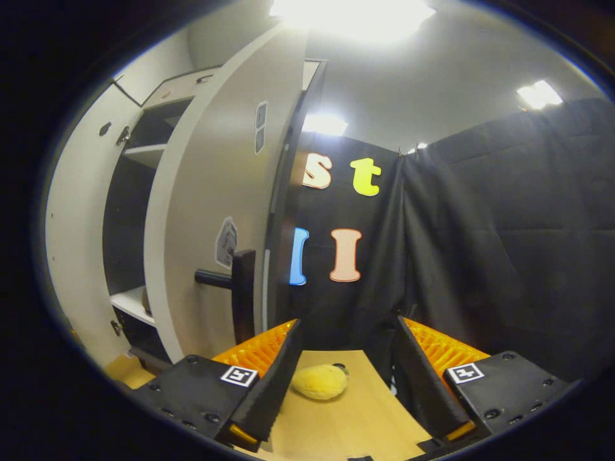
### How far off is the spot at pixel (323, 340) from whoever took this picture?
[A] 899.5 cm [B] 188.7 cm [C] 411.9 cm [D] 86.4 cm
D

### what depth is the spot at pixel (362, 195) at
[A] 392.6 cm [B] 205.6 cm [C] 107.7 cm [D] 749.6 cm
C

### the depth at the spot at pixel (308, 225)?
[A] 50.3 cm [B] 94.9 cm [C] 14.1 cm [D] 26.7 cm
B

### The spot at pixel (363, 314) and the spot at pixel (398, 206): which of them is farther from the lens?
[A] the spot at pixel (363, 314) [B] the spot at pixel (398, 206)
B

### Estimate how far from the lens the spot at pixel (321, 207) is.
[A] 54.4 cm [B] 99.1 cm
B

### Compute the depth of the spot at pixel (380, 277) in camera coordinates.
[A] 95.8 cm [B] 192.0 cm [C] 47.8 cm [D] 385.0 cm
A

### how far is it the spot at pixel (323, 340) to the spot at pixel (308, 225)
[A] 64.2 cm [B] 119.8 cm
A

